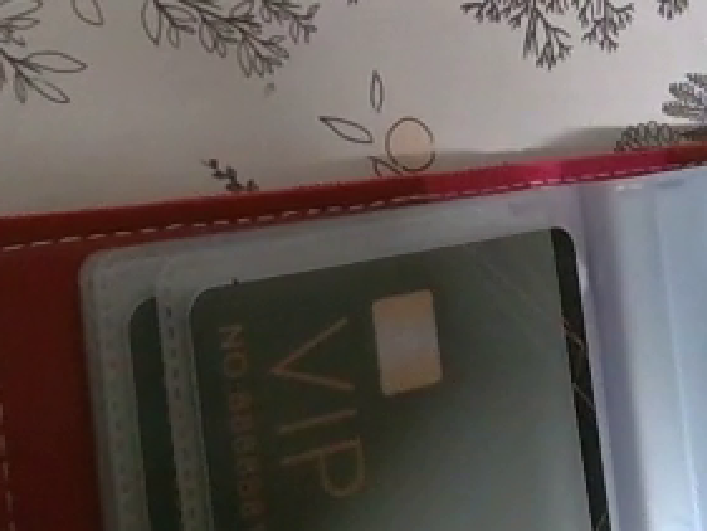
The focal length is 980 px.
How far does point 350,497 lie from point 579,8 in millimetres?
78

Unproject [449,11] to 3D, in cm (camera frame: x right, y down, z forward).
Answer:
(1.3, -3.5, 13.2)

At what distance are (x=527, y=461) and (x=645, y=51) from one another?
0.214 feet

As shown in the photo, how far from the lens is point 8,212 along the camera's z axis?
0.11 m

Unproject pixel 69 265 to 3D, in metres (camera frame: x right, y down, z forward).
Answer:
(-0.030, 0.000, 0.103)

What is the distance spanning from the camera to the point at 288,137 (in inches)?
4.79

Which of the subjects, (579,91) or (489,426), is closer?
(489,426)

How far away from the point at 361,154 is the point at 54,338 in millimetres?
46

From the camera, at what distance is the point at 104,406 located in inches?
4.02

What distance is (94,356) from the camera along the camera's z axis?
0.334ft

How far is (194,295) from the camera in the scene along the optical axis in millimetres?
103

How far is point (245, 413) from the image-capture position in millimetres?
105

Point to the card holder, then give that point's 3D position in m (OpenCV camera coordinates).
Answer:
(21,512), at (-0.034, 0.025, 0.104)

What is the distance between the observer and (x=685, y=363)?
14.5cm

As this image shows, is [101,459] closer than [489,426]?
Yes

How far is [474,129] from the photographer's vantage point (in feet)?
0.44
